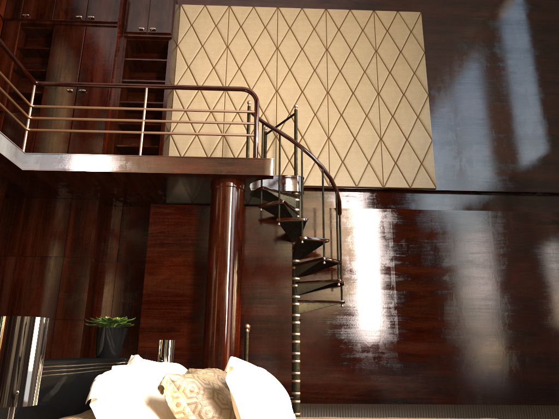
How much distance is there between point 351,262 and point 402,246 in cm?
53

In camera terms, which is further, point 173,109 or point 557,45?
point 557,45

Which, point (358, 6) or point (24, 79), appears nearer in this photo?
point (24, 79)

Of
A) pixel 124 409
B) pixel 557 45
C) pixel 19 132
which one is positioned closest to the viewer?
pixel 124 409

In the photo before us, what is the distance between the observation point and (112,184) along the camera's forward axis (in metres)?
4.55

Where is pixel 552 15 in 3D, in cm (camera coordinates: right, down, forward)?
(349, -249, 619)

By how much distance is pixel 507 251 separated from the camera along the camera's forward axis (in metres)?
4.66

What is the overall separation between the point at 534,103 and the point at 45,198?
5.66 metres

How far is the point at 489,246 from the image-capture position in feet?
15.3

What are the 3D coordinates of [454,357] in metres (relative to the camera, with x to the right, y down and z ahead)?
(1.58, 1.34, 4.36)

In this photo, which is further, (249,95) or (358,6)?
(358,6)

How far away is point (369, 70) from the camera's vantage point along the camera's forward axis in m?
5.83

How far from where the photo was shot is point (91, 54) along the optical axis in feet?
17.3

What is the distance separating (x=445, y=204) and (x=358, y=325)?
6.34 ft

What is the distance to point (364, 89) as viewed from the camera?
5754 mm

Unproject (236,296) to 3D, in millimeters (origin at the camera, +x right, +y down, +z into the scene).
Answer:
(-370, 742, 4125)

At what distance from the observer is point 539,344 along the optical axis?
14.5 feet

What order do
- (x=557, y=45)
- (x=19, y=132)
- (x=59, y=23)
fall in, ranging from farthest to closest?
1. (x=557, y=45)
2. (x=59, y=23)
3. (x=19, y=132)

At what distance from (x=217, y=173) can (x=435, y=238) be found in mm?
2176

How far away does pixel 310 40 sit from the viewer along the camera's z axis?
5.92 meters

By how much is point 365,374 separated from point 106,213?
3.11m

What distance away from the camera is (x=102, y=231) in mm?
5120

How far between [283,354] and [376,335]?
2.84 ft
